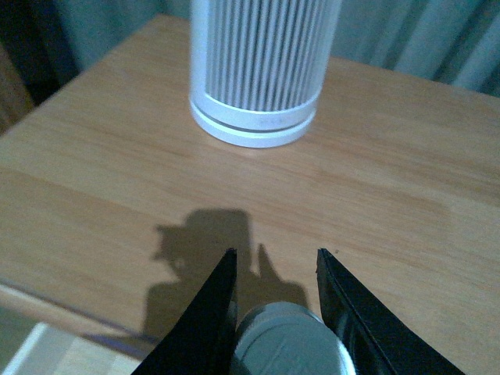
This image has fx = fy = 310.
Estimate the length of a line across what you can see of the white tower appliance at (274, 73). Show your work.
Actual size ≈ 11.5 cm
Opposite edges: (190, 72), (324, 74)
Size in pixels = √((324 - 190)² + (74 - 72)²) = 134 px
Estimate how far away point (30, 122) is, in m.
0.271
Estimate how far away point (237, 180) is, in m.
0.255
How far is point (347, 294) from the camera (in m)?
0.077
